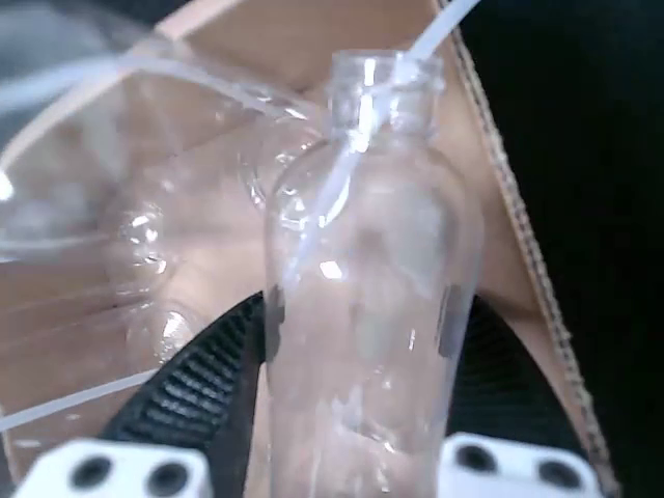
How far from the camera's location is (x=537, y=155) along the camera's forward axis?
4.86 inches

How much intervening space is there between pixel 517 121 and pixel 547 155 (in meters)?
0.012

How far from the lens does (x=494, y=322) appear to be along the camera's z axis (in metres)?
0.113

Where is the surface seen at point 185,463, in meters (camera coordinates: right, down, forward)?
(-0.023, 0.036, 0.078)

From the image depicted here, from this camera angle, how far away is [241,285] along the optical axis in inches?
6.85

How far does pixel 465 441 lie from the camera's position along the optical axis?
0.266ft

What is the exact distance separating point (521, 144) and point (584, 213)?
0.93 inches

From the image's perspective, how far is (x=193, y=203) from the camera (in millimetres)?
180

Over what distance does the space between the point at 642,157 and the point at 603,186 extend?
0.011 metres

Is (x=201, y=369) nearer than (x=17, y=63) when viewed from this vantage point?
Yes

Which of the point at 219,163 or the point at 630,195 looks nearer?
the point at 630,195

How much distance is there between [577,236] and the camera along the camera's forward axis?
4.77 inches

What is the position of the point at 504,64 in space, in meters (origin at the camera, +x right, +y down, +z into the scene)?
(0.047, -0.047, 0.125)

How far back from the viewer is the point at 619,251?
11.7 centimetres

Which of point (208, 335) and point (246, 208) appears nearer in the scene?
point (208, 335)

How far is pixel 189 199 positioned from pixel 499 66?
0.384ft

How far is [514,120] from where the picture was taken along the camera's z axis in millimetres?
125

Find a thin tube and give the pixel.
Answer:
[342,176]
